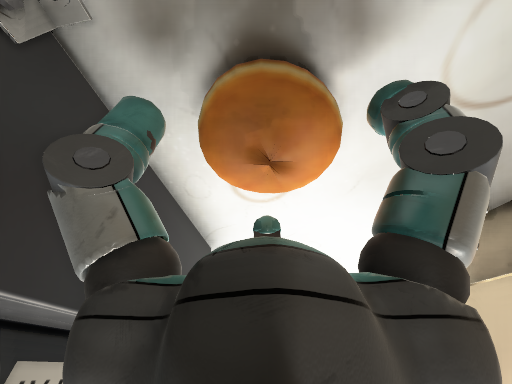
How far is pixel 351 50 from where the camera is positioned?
113mm

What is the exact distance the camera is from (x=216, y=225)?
25.4cm

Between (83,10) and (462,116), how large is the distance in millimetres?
162

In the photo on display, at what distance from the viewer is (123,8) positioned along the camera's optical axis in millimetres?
100

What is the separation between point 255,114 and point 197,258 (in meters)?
0.195

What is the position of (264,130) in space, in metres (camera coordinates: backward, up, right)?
(-0.107, 0.031, 0.004)

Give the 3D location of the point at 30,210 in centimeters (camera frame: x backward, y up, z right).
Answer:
(-8.8, -0.8, -9.5)

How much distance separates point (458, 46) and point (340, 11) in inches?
2.68

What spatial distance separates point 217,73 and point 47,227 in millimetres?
114

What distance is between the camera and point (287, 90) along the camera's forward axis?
9.8cm

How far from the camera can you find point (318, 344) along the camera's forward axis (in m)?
0.026

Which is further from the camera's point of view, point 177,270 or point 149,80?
point 149,80

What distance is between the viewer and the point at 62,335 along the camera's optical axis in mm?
142

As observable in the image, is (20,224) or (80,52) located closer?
(20,224)

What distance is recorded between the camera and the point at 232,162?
0.120 metres

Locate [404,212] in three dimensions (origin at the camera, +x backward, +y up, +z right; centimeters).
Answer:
(-5.7, -0.6, 4.1)

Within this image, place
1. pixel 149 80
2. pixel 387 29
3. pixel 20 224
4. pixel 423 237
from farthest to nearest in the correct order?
pixel 149 80 > pixel 387 29 > pixel 20 224 > pixel 423 237

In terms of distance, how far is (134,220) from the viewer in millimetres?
60

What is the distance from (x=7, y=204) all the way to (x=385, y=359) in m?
0.128

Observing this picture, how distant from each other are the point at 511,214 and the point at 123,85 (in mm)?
354

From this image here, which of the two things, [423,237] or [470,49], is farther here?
[470,49]

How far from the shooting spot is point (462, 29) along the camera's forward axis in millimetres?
105

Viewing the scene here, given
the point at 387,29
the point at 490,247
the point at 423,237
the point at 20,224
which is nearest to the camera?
the point at 423,237
